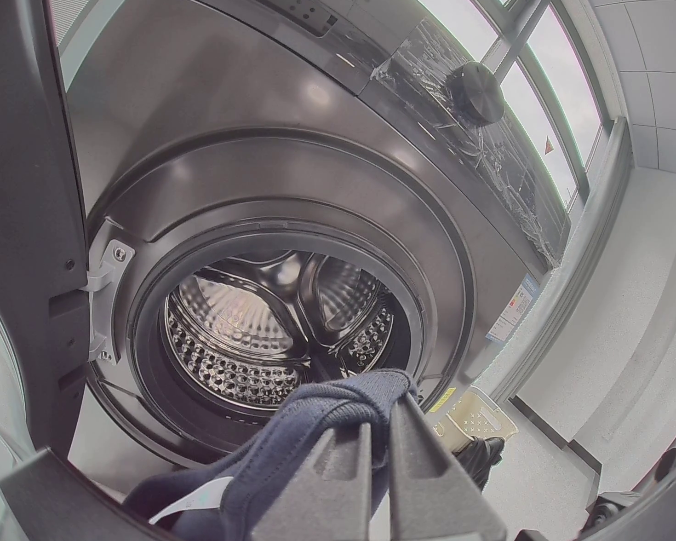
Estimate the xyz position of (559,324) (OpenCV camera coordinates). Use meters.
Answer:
(1.796, 0.468, 1.427)

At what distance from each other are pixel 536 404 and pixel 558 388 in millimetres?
239

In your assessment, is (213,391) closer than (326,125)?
No

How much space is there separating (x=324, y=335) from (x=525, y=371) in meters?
1.949

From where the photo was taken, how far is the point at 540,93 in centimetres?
82.7

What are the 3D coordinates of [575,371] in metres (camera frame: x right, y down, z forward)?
(1.934, 0.878, 1.298)

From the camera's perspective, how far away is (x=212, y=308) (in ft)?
1.543

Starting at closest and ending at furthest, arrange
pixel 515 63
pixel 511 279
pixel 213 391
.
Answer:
pixel 511 279 → pixel 213 391 → pixel 515 63

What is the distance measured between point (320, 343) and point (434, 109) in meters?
0.531

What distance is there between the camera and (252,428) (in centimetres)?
30.5

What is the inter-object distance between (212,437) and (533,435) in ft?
7.840

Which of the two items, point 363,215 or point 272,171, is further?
point 363,215

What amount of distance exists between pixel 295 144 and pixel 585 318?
8.061 feet

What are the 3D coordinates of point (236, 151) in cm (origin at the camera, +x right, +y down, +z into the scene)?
(-7.4, -8.2, 15.3)

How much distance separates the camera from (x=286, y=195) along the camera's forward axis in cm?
17.5

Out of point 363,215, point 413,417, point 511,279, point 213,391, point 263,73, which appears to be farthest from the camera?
point 213,391

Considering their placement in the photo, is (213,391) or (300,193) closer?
(300,193)

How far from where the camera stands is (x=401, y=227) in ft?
0.676

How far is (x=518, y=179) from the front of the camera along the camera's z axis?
20.2 cm

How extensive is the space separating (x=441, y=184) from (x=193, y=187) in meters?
0.200

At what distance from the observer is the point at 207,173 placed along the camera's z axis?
15.4 cm

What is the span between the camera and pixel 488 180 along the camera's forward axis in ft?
0.635

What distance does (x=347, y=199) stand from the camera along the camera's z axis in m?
0.186
